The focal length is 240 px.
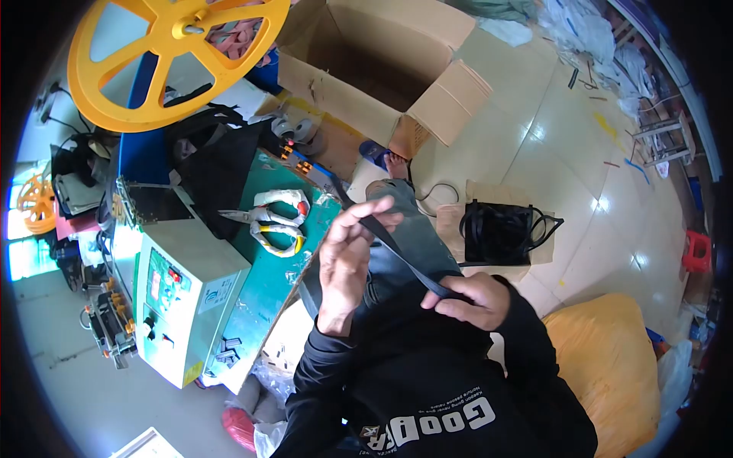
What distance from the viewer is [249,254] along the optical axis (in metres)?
0.404

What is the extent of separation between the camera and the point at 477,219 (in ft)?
2.325

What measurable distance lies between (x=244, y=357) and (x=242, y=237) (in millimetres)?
284

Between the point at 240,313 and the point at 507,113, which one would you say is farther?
the point at 507,113

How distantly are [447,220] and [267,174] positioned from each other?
0.579m

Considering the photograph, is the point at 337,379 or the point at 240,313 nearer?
the point at 337,379

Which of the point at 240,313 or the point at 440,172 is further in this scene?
the point at 440,172

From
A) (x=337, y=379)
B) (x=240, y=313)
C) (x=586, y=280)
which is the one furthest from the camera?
(x=586, y=280)

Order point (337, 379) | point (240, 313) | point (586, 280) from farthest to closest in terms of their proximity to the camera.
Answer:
point (586, 280), point (240, 313), point (337, 379)

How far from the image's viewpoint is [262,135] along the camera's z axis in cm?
39.4

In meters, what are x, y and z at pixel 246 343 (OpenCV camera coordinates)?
(-0.271, 0.240, 0.428)

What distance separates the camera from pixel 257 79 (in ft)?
2.792

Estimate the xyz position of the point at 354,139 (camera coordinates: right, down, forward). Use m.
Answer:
(-0.073, -0.466, 1.081)

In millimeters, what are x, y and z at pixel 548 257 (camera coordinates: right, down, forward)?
(670, 83, 686)

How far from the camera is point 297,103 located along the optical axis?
3.512ft

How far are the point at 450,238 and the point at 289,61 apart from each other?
0.775m

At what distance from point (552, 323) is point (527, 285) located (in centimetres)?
25.4

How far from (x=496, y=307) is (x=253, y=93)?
1233 mm

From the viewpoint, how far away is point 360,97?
52.7cm

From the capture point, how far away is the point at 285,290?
39.7cm

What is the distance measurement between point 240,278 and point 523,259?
2.960ft

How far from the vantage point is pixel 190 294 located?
0.278 m

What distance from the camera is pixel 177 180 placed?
40.8cm
